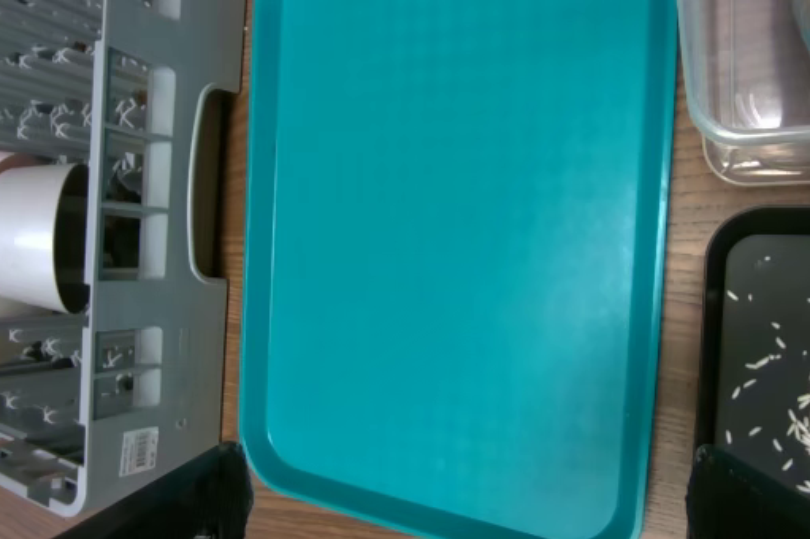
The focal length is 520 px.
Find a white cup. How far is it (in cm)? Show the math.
Location: (32, 219)
Edge pixels: (33, 167), (33, 305)
Apparent span = 305 − 167 = 138 px
Physical span ≈ 10.0 cm
Depth = focal length × physical span / apparent span = 520 × 10.0 / 138 = 37.7 cm
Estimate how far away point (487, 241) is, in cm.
32.7
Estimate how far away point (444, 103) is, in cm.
33.8
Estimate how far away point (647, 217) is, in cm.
28.4
